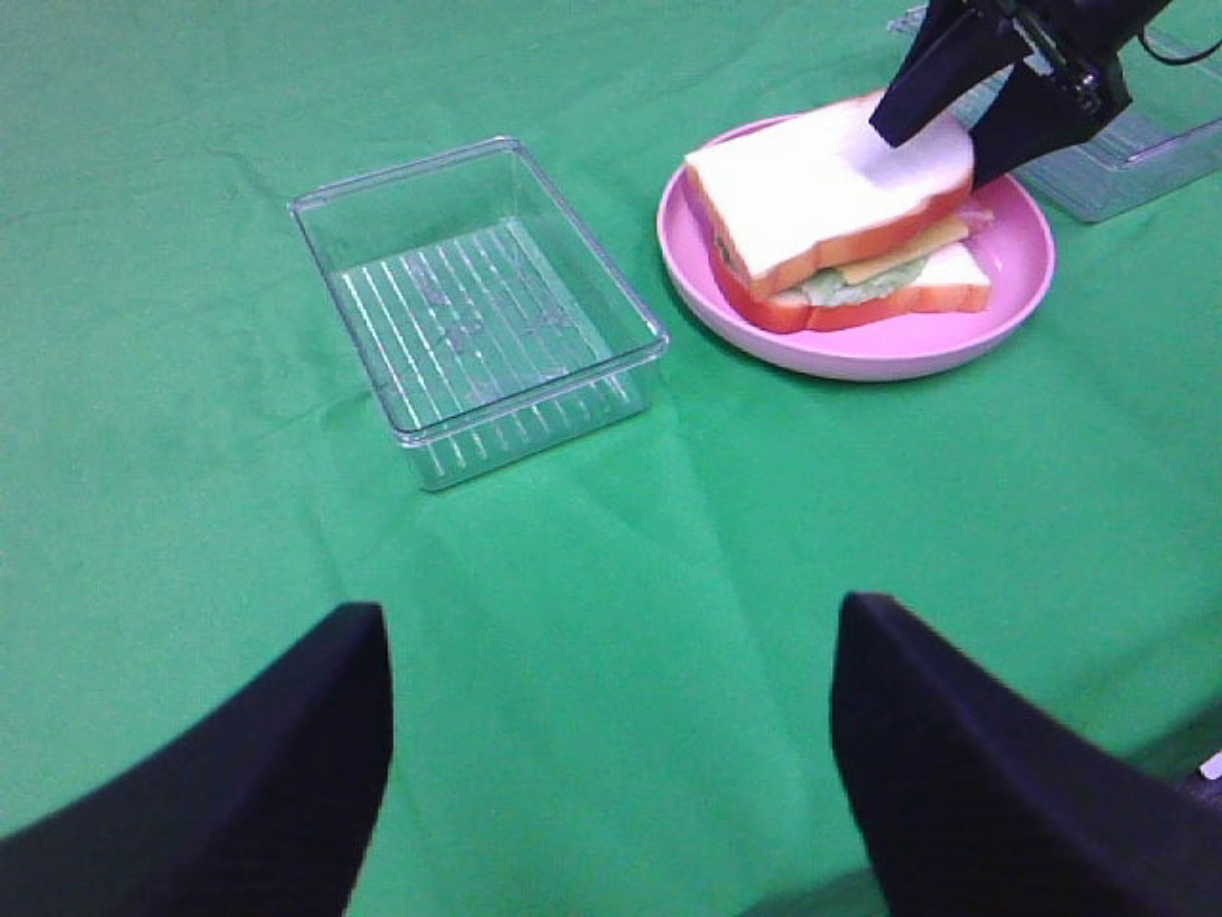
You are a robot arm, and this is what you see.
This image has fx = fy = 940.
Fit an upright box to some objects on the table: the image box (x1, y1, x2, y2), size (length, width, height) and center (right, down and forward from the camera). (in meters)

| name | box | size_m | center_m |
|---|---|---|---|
| clear plastic basket | [290, 138, 668, 489] | [0.190, 0.129, 0.047] | [-0.070, -0.082, 0.486] |

